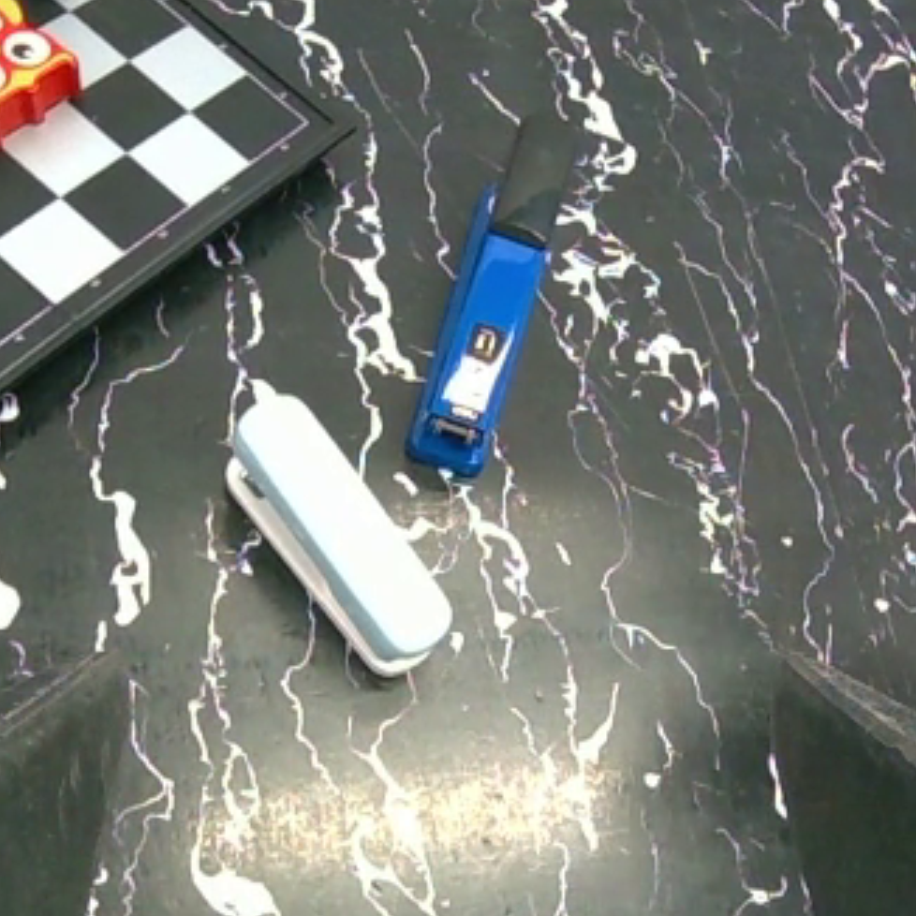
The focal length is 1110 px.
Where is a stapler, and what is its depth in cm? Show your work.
Position in the image: (504, 259)
Edge pixels: (443, 466), (546, 116)
Span in pixels = √((546 - 443)² + (466 - 116)²) = 365 px
Actual span ≈ 15.3 cm
Distance from the camera = focal length × actual span / span in pixels = 1110 × 15.3 / 365 = 46.5 cm
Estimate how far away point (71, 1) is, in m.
0.474
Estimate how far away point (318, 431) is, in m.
0.388
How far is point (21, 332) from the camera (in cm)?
40.8
